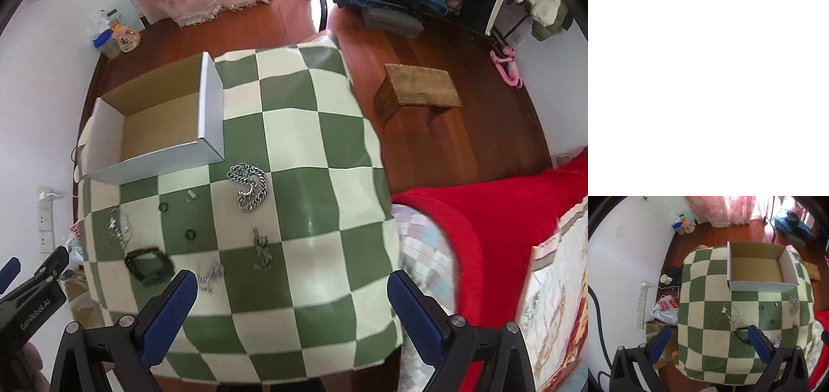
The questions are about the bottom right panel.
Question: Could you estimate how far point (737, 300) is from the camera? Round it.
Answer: 9 inches

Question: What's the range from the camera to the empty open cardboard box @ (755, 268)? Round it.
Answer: 9 inches

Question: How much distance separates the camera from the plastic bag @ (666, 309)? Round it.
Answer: 26 inches

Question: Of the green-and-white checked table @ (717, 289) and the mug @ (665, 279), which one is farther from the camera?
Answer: The mug

